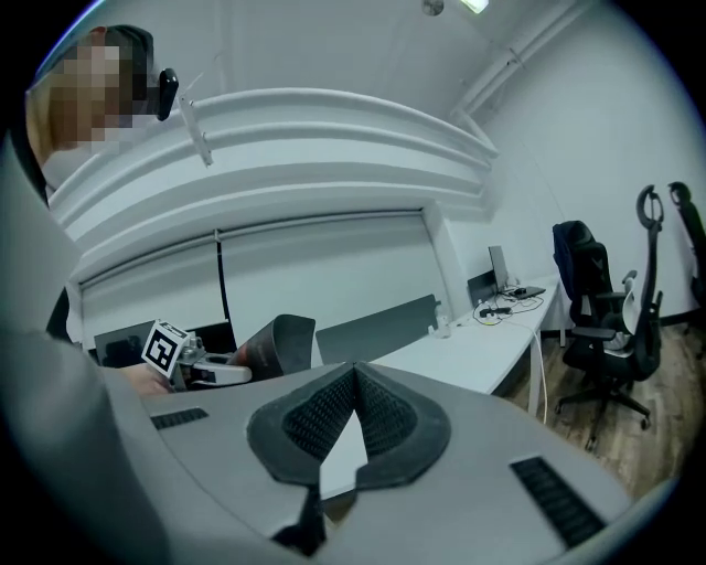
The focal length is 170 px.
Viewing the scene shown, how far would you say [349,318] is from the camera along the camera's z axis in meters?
1.147

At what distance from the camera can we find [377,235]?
1356 mm

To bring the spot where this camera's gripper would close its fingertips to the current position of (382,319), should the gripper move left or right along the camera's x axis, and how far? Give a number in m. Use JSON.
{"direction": "right", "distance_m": 0.158}

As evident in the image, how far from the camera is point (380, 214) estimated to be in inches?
54.32

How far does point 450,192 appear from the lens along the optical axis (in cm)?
154.1

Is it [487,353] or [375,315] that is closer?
[487,353]

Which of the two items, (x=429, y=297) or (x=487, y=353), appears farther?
(x=429, y=297)

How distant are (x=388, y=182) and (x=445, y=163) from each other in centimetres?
79.8

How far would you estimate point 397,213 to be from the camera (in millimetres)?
1446

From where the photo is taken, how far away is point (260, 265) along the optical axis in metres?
1.032

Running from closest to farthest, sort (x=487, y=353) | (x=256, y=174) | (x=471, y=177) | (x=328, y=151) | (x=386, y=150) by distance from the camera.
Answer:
(x=487, y=353)
(x=256, y=174)
(x=328, y=151)
(x=386, y=150)
(x=471, y=177)

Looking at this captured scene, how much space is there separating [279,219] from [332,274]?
0.560 metres

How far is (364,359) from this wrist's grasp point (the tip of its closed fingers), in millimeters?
841

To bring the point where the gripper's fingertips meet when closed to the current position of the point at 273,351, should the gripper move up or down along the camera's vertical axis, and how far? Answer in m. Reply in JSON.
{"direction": "down", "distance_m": 0.062}

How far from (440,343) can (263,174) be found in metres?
1.499

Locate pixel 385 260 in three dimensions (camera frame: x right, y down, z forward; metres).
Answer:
(0.242, -0.153, 1.330)

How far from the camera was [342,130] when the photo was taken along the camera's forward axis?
30.23 inches

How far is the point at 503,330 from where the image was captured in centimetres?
67.1

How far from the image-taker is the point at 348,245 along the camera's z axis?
4.120 feet

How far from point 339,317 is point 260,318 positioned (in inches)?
20.41

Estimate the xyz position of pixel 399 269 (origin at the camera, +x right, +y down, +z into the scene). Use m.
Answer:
(0.367, -0.084, 1.357)

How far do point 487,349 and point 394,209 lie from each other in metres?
1.299

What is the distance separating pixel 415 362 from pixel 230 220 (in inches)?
54.08

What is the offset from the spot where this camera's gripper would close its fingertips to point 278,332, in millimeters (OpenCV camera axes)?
(-144, 50, 195)

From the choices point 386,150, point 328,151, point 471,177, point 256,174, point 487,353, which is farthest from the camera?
point 471,177

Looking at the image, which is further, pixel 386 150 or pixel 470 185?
pixel 470 185

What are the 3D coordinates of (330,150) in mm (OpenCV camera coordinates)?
(-181, -928, 1015)
